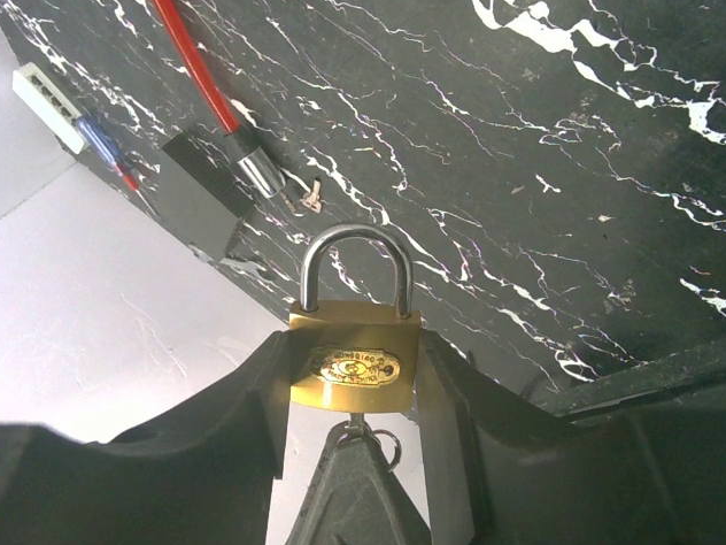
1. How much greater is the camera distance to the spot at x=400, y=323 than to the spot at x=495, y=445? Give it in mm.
The gap is 73 mm.
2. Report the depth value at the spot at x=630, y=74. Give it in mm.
Maybe 206 mm.
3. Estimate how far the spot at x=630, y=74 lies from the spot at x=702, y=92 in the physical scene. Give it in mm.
~28 mm
